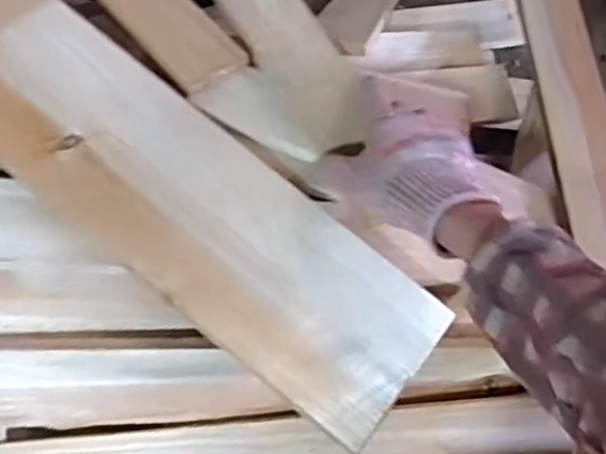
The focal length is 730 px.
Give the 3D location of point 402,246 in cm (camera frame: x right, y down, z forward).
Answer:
(8.3, 1.6, 59.9)

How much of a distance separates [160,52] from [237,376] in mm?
274

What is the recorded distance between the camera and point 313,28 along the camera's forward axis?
25.50 inches

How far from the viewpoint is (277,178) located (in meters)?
0.59

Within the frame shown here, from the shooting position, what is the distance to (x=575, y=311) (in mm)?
414

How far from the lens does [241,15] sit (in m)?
0.65

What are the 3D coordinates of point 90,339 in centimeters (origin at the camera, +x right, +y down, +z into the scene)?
(-15.5, 8.2, 57.0)

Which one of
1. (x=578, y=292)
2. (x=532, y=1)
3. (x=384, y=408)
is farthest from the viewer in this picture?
(x=532, y=1)

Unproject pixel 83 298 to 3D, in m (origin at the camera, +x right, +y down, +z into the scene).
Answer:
(-0.160, 0.052, 0.566)

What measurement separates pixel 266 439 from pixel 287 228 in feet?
0.55

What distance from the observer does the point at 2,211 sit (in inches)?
22.19

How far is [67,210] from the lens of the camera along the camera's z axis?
0.57 meters

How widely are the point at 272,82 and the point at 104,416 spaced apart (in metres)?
0.29

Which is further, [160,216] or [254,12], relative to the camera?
[254,12]

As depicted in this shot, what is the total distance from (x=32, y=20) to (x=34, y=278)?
0.21 metres

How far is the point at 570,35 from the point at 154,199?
0.46 meters

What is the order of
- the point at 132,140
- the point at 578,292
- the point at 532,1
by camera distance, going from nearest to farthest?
the point at 578,292 < the point at 132,140 < the point at 532,1

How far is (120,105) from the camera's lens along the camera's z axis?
1.958ft

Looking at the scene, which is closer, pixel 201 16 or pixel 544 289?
pixel 544 289

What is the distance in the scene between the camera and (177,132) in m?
0.60

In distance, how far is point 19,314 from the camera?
56.5cm

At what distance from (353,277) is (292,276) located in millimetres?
47
